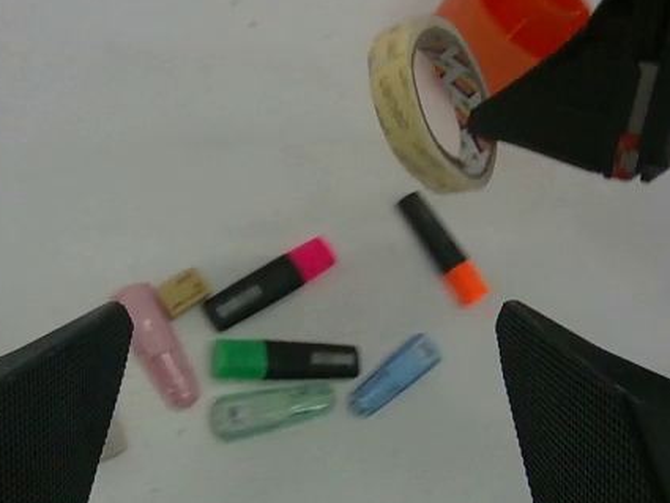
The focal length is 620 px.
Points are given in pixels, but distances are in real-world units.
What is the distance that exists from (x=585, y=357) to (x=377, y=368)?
356 millimetres

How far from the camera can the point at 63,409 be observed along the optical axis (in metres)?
0.117

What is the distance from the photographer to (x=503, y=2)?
1.839ft

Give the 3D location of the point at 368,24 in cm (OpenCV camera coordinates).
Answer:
(3.3, -22.2, 59.9)

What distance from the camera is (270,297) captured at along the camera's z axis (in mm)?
430

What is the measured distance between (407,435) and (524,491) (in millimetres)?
106

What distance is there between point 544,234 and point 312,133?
24.3 centimetres

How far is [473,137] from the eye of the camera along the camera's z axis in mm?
315

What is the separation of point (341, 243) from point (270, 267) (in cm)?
7.2

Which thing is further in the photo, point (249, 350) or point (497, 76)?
point (497, 76)

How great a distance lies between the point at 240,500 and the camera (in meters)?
0.382

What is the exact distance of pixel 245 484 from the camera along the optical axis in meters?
0.387

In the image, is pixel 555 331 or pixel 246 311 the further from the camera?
pixel 246 311

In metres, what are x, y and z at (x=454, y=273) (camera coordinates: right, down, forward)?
(0.099, 0.018, 0.507)

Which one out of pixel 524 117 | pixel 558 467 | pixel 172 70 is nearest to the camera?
pixel 558 467

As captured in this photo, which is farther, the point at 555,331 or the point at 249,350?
the point at 249,350

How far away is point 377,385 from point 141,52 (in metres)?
0.314

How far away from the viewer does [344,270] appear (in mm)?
478

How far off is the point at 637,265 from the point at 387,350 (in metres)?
0.317

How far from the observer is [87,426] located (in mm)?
128

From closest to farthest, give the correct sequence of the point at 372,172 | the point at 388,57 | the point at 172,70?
the point at 388,57 < the point at 172,70 < the point at 372,172

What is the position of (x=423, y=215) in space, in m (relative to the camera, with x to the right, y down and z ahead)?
(0.074, -0.030, 0.515)

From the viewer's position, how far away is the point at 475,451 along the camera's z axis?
46.2cm
